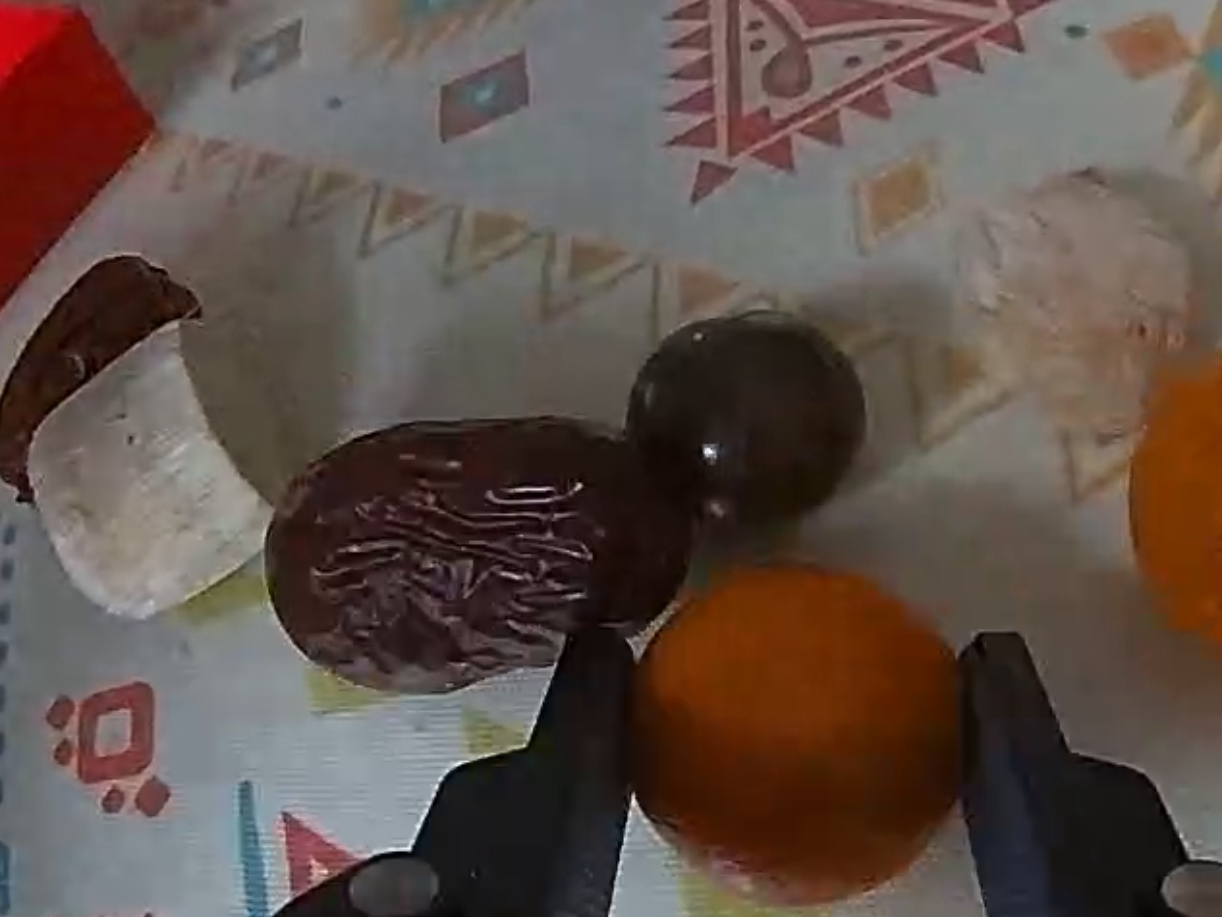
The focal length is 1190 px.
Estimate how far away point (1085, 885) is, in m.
0.079
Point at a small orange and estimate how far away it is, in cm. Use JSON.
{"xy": [798, 732], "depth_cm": 10.3}
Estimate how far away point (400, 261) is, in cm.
19.5
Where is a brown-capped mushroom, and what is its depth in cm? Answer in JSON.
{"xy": [124, 441], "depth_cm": 14.0}
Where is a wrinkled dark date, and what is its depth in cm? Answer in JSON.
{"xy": [475, 549], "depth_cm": 12.3}
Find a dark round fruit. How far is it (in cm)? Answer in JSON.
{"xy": [746, 417], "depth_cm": 13.6}
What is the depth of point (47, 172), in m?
0.219
